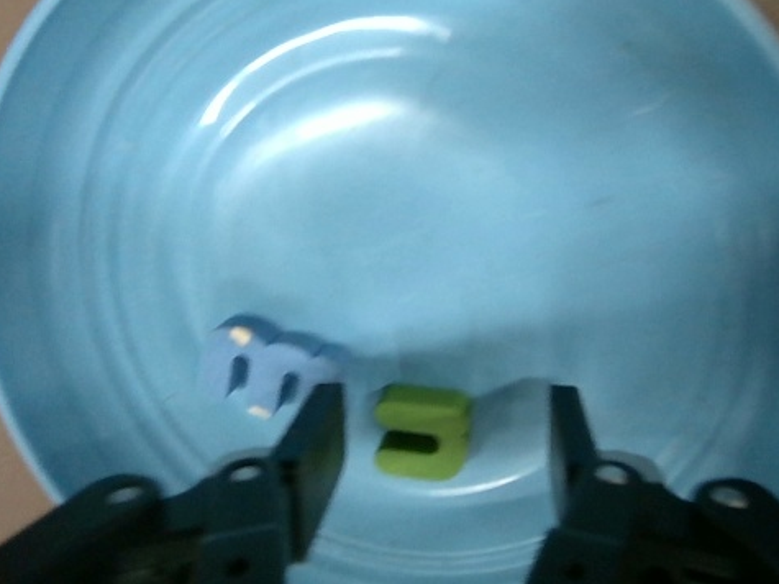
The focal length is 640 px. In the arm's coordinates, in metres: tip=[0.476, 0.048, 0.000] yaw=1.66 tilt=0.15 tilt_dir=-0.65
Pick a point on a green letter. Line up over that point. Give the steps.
Green letter: pixel (425, 430)
Spot straight below the gripper: (444, 441)
Error right in the picture ≈ -0.003 m
Error up in the picture ≈ 0.006 m
Picture right, in the arm's axes = (cos(yaw), sin(yaw)) = (cos(1.66), sin(1.66)) = (-0.089, 0.996)
Picture up, in the arm's axes = (-sin(yaw), cos(yaw)) = (-0.996, -0.089)
Move = error right * picture right + error up * picture up = -0.003 * (-0.089, 0.996) + 0.006 * (-0.996, -0.089) = (-0.006, -0.004) m
New position = tip + move = (0.476, 0.048) + (-0.006, -0.004) = (0.470, 0.044) m
Length of the move = sqrt((-0.006)^2 + (-0.004)^2) = 0.007 m
Lined up already (within 0.02 m)? 0.007 < 0.02, so yes
